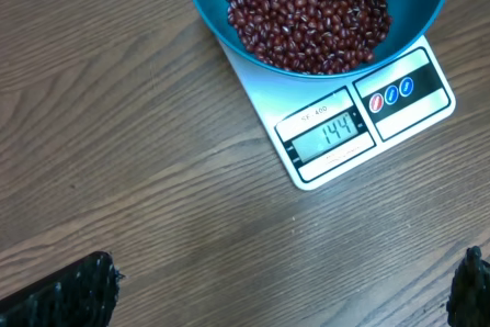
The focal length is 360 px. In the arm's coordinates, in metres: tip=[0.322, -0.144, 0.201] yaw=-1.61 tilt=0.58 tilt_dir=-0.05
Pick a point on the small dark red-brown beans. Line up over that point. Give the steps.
Small dark red-brown beans: pixel (309, 6)
Going straight down, the gripper lands at: (286, 218)
Error right in the image ≈ 0.014 m
Error up in the image ≈ 0.154 m
Image right, in the arm's axes = (cos(yaw), sin(yaw)) = (cos(-1.61), sin(-1.61)) = (-0.039, -0.999)
Image up, in the arm's axes = (-sin(yaw), cos(yaw)) = (0.999, -0.039)
Move = error right × image right + error up × image up = 0.014 × (-0.039, -0.999) + 0.154 × (0.999, -0.039) = (0.153, -0.020) m
Goal = tip + move = (0.322, -0.144) + (0.153, -0.020) = (0.475, -0.164) m
Length of the move = √(0.153² + (-0.020)²) = 0.154 m
Lined up before moving (within 0.02 m)? 0.154 ≥ 0.02, so no
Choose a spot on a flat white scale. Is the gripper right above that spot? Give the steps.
Flat white scale: pixel (421, 98)
Going straight down, the gripper lands at: (286, 218)
Error right in the image ≈ 0.110 m
Error up in the image ≈ 0.100 m
Image right, in the arm's axes = (cos(yaw), sin(yaw)) = (cos(-1.61), sin(-1.61)) = (-0.039, -0.999)
Image up, in the arm's axes = (-sin(yaw), cos(yaw)) = (0.999, -0.039)
Move = error right × image right + error up × image up = 0.110 × (-0.039, -0.999) + 0.100 × (0.999, -0.039) = (0.096, -0.114) m
Goal = tip + move = (0.322, -0.144) + (0.096, -0.114) = (0.418, -0.258) m
Length of the move = √(0.096² + (-0.114)²) = 0.149 m
Lined up (within 0.02 m)? 0.149 ≥ 0.02, so no
